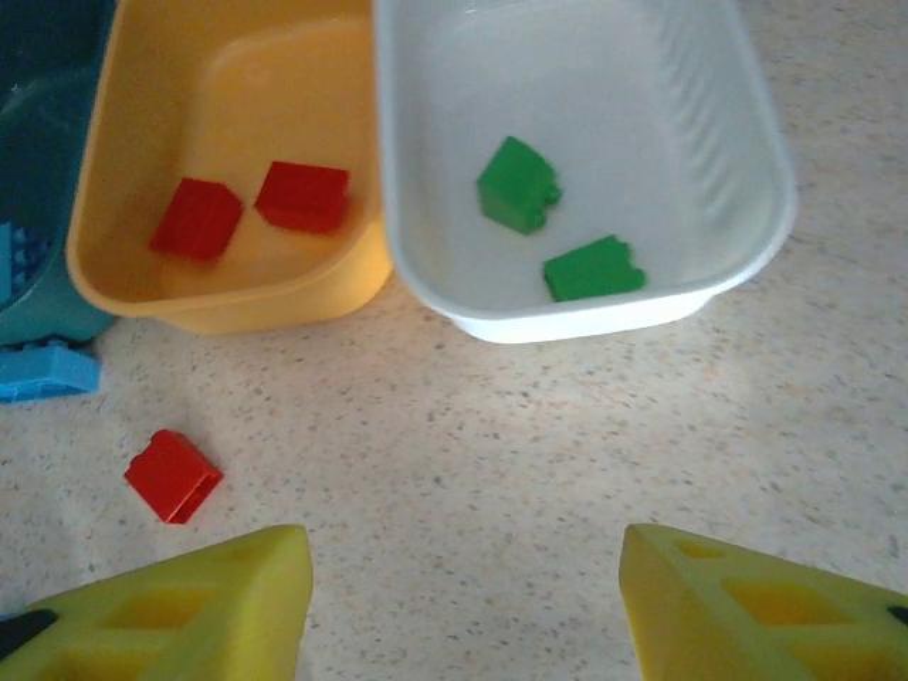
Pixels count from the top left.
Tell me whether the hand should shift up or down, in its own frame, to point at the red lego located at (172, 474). For pointing at the red lego located at (172, 474), the required vertical shift in the end effector's frame is down.
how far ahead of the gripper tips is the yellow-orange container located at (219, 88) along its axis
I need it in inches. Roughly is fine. About 14 inches.
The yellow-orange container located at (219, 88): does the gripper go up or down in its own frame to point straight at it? Go up.
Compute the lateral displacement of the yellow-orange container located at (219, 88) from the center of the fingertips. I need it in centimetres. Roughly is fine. 16 centimetres to the left.
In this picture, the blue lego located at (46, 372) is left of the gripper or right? That's left.
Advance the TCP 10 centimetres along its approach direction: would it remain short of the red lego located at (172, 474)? Yes
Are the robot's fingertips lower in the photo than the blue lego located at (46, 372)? Yes.
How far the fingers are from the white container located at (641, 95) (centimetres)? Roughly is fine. Around 30 centimetres, I'd say.
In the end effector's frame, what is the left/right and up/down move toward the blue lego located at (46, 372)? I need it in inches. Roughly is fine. The gripper should go 9 inches to the left and 3 inches down.
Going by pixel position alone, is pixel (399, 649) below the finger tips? Yes.
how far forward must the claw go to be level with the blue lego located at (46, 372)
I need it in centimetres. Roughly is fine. 19 centimetres in the pointing direction.
